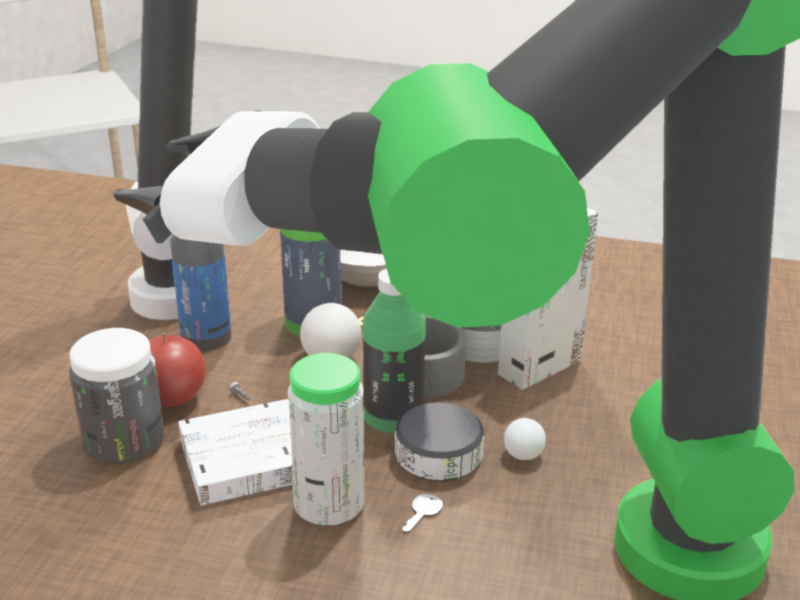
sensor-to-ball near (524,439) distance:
0.988 meters
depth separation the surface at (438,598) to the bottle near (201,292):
0.277 meters
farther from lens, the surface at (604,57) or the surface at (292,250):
The surface at (292,250)
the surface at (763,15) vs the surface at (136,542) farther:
The surface at (136,542)
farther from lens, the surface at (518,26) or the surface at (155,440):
The surface at (518,26)
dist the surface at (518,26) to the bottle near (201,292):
3.548 meters
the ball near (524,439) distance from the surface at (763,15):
0.489 meters
